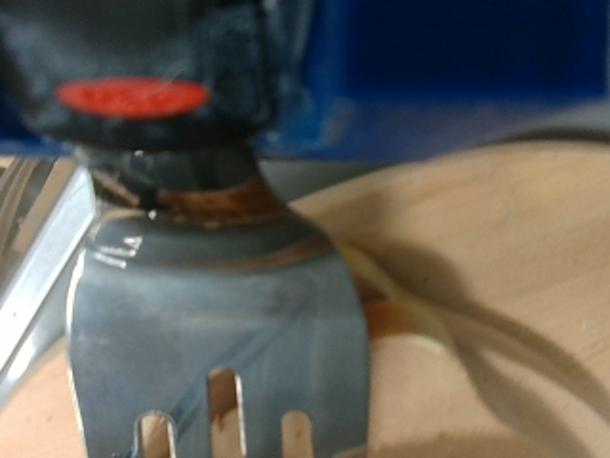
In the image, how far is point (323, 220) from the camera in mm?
123

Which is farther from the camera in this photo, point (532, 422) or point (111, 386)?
point (532, 422)

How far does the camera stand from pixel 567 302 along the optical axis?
0.442 feet

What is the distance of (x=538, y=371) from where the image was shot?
123 mm

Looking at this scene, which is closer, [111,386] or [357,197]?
[111,386]

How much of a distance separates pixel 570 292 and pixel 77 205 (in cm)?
11.5

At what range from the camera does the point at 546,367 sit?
0.420 feet

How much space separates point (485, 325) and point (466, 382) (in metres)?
0.033

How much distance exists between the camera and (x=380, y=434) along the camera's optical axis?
10.2 centimetres

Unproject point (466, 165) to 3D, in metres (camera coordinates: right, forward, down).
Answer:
(0.032, 0.121, -0.013)

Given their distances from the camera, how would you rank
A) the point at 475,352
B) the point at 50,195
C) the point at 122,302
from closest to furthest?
1. the point at 122,302
2. the point at 475,352
3. the point at 50,195

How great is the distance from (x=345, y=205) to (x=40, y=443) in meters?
0.093

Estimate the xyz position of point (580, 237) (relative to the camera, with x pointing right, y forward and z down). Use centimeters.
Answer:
(5.8, 12.9, 0.2)

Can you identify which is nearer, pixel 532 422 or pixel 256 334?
pixel 256 334

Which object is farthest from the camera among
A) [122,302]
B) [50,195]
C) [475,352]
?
[50,195]

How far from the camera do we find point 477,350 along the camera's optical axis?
0.118 m

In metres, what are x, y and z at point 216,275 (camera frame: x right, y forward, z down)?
(-0.014, 0.084, 0.007)

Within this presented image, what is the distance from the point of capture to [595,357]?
141 millimetres

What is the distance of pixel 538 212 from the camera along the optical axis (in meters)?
0.126

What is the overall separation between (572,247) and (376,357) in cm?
5.9

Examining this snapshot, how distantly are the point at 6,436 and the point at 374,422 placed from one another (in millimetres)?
93

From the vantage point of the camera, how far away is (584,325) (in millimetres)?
137

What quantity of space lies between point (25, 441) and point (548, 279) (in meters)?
0.128
